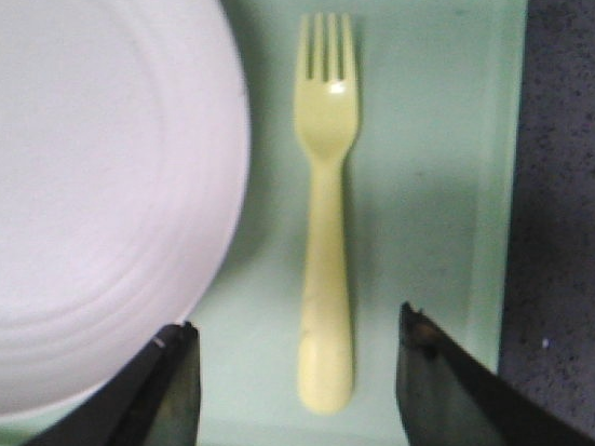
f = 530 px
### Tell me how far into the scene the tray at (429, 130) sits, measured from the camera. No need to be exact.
around 21 centimeters

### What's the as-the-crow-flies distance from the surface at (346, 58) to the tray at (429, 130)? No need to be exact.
around 4 centimeters

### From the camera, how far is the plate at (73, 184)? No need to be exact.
around 22 centimeters

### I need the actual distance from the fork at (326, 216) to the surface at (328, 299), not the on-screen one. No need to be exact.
around 3 centimeters

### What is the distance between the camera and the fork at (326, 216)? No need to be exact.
around 21 centimeters

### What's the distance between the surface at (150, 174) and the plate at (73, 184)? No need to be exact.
around 3 centimeters

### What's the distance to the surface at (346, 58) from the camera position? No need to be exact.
around 21 centimeters

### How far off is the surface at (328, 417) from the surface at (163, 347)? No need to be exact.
around 14 centimeters

